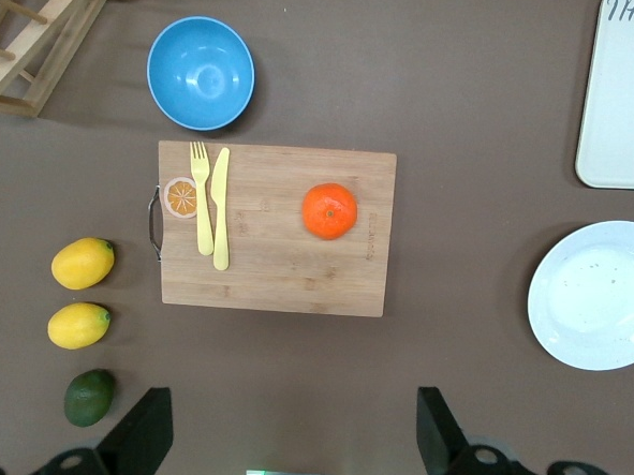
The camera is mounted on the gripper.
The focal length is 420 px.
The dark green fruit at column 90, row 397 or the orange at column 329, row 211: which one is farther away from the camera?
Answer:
the dark green fruit
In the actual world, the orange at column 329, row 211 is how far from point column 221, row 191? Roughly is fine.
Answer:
approx. 16 centimetres
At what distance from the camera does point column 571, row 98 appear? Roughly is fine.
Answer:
approx. 56 centimetres
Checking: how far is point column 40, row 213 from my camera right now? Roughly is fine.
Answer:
approx. 61 centimetres
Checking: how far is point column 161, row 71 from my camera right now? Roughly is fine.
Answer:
approx. 53 centimetres
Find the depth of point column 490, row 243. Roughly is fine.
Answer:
approx. 60 centimetres
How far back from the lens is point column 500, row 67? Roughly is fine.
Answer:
approx. 56 centimetres
